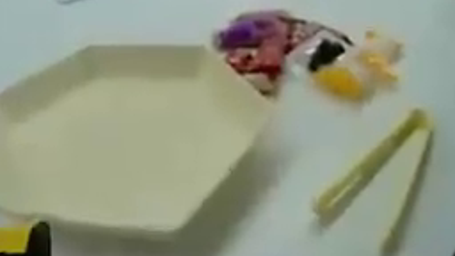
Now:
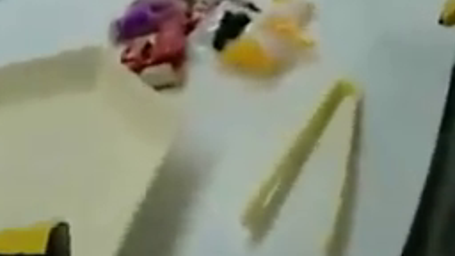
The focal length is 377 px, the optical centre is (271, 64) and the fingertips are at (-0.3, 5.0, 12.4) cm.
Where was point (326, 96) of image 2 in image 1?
[402, 122]
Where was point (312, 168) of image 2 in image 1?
[380, 180]
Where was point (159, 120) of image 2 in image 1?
[254, 111]
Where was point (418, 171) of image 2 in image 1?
out of view
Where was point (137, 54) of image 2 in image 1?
[239, 61]
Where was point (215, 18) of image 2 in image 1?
[313, 44]
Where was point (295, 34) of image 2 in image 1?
[383, 68]
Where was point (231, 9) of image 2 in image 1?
[328, 38]
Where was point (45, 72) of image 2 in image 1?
[150, 57]
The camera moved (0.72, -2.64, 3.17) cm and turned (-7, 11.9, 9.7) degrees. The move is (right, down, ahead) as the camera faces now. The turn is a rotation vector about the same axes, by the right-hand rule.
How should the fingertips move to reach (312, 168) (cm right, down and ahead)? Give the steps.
Same point in image 1: (380, 180)
Lens distortion: too large to triangulate
Depth ≈ 23.2 cm
Right of the camera ≈ 2.6 cm
Down from the camera ≈ 6.6 cm
From the fingertips = (right, down, depth) − fingertips = (2.6, 6.6, 23.2) − (-0.3, 5.0, 12.4) = (2.9, 1.6, 10.8) cm
Between the fingers? no
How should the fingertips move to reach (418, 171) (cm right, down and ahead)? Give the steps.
Same point in image 1: out of view, so can't triangulate
Depth ≈ 22.8 cm
Right of the camera ≈ 9.6 cm
Down from the camera ≈ 7.0 cm
From the fingertips = (right, down, depth) − fingertips = (9.6, 7.0, 22.8) − (-0.3, 5.0, 12.4) = (9.9, 2.0, 10.4) cm
Between the fingers? no
